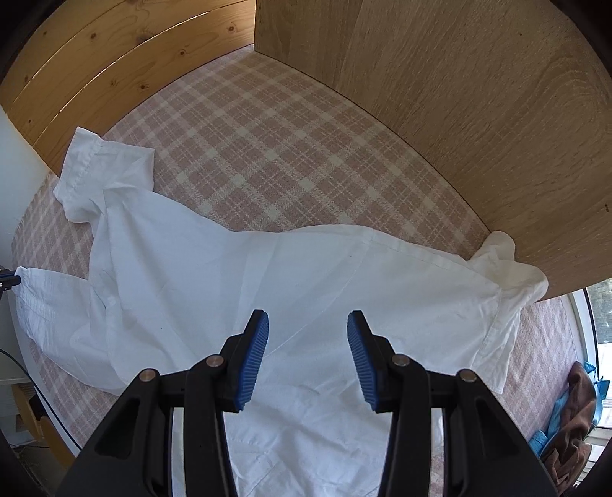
the surface at (259, 105) vs the surface at (238, 280) depth delta ... 6.3 cm
depth to the surface at (379, 65) ... 18.2 cm
the surface at (355, 393) compared to the surface at (223, 362), nearer ... the surface at (223, 362)
sensor-to-surface at (228, 299) distance ... 17.3 cm
camera-to-surface at (305, 217) distance ... 21.2 cm
